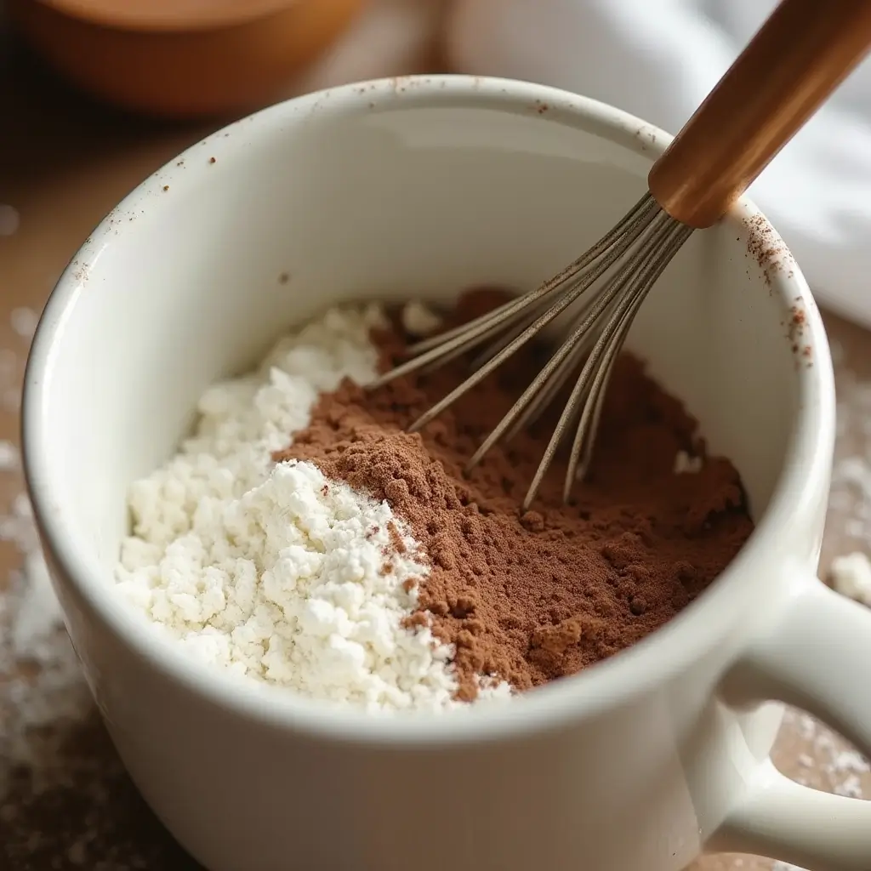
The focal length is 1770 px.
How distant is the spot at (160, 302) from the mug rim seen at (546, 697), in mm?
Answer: about 81 millimeters
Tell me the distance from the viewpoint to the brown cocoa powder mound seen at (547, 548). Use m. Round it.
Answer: about 0.21 meters
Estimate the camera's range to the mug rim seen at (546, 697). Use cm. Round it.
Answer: about 17 centimeters
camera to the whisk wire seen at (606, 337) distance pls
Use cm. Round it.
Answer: about 21 centimeters
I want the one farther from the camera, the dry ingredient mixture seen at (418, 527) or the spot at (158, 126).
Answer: the spot at (158, 126)
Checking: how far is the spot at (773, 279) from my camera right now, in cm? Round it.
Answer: about 20 centimeters
